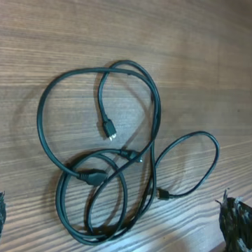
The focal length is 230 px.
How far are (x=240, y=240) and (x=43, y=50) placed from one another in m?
0.253

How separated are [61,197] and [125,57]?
0.204 m

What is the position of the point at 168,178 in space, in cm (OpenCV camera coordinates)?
(7.1, 8.8, 38.2)

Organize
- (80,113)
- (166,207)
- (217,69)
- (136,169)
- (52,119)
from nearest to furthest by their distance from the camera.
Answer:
(52,119), (80,113), (136,169), (166,207), (217,69)

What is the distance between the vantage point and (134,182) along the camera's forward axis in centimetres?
33.8

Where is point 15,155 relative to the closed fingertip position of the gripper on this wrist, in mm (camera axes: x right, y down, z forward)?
(-114, -2, 143)

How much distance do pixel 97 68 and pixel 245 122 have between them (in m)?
0.396

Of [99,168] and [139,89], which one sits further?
[139,89]

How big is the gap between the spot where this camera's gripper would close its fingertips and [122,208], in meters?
0.245

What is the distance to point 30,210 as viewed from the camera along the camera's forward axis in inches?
9.78

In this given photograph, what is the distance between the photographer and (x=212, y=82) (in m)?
0.449

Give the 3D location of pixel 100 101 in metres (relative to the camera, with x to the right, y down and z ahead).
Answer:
(-0.034, -0.031, 0.296)

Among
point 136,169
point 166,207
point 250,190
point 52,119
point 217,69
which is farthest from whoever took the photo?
point 250,190

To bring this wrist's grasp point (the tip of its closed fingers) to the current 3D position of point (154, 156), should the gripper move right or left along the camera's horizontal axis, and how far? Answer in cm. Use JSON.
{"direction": "right", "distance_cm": 5.1}

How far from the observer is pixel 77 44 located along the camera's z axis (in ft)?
0.916

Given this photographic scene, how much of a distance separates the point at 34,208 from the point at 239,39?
522mm

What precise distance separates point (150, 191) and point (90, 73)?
0.201m

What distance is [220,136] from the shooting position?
47.0cm

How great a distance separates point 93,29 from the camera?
29.2 cm

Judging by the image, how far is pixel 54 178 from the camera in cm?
26.4

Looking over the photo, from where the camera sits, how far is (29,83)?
0.806 ft

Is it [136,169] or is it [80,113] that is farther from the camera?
[136,169]

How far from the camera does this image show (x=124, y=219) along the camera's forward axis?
32.8 cm

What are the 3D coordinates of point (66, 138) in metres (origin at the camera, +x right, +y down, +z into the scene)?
(-0.072, 0.015, 0.273)

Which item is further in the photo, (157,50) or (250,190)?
(250,190)

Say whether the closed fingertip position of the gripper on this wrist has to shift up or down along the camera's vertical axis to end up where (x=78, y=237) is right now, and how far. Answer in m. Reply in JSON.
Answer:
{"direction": "down", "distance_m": 0.099}

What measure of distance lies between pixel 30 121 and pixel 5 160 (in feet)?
0.159
